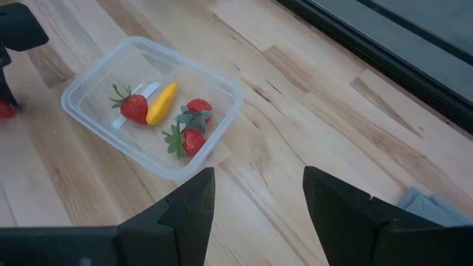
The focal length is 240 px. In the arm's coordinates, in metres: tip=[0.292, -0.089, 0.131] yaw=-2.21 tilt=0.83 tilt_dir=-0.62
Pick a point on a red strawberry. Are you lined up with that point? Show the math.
Red strawberry: at (7, 113)
Going straight down, the gripper lands at: (250, 219)
Offset right in the image ≈ -0.303 m
Offset up in the image ≈ 0.123 m
Image right, in the arm's axes = (cos(yaw), sin(yaw)) = (cos(-2.21), sin(-2.21)) = (-0.597, -0.803)
Image up, in the arm's axes = (-sin(yaw), cos(yaw)) = (0.803, -0.597)
Move = offset right * image right + offset up * image up = -0.303 * (-0.597, -0.803) + 0.123 * (0.803, -0.597) = (0.280, 0.170) m
Target = tip + move = (0.292, -0.089) + (0.280, 0.170) = (0.572, 0.081) m
Distance to move = sqrt(0.280^2 + 0.170^2) = 0.328 m
Lined up (within 0.02 m)? 0.328 >= 0.02, so no
